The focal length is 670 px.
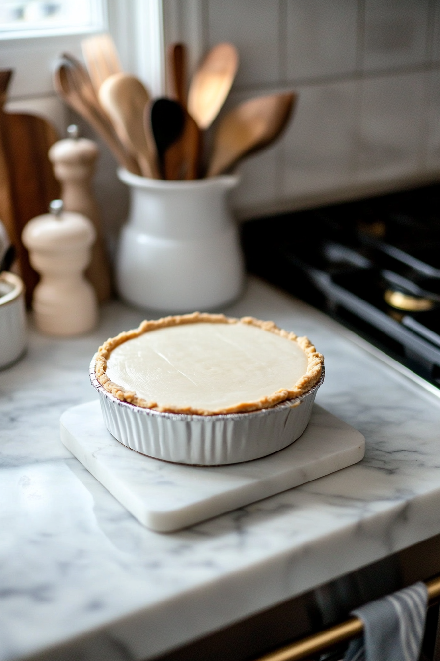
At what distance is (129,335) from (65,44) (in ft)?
1.71

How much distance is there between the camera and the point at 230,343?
2.35 ft

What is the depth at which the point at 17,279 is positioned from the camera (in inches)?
34.1

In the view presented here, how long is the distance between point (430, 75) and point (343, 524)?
3.22ft

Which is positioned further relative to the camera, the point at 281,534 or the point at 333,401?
the point at 333,401

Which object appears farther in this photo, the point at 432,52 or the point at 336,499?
the point at 432,52

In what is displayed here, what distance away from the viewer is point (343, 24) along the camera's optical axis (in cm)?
112

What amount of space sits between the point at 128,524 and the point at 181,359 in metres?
0.18

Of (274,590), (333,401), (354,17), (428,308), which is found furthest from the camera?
(354,17)

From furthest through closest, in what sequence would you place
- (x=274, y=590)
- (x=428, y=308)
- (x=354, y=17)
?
(x=354, y=17), (x=428, y=308), (x=274, y=590)

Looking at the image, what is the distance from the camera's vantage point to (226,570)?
51 cm

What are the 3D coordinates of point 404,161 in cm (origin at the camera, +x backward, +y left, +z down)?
(-130, -36, -33)

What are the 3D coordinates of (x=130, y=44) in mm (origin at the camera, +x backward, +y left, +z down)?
(-1025, 137, -437)

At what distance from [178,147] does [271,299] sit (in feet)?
0.87

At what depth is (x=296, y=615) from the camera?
57 centimetres

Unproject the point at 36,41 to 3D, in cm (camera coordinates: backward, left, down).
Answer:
(-97, 27, -42)

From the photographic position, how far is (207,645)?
533 mm

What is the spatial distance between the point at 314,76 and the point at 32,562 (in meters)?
0.91

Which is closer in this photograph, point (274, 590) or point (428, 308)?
point (274, 590)

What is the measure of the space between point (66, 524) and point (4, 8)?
2.52ft

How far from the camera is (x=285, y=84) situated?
1.11 m

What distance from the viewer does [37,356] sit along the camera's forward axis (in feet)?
2.84

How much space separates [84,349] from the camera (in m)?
0.88
